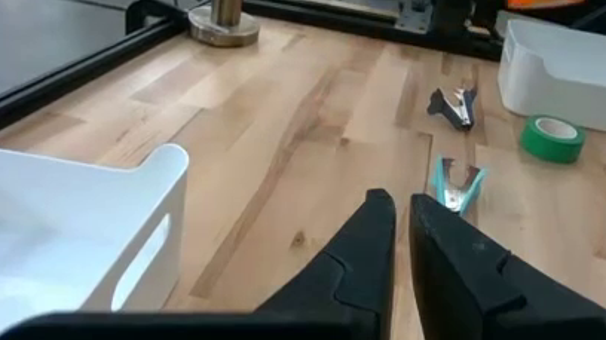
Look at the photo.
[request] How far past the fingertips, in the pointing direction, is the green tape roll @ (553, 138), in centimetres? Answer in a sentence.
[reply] Along the tool axis, the green tape roll @ (553, 138) sits beyond the tool tip by 36.2 cm.
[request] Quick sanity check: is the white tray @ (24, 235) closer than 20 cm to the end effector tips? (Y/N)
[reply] N
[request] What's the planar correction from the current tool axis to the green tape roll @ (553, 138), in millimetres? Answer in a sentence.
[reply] It's 188 mm to the right and 121 mm down in the gripper's frame.
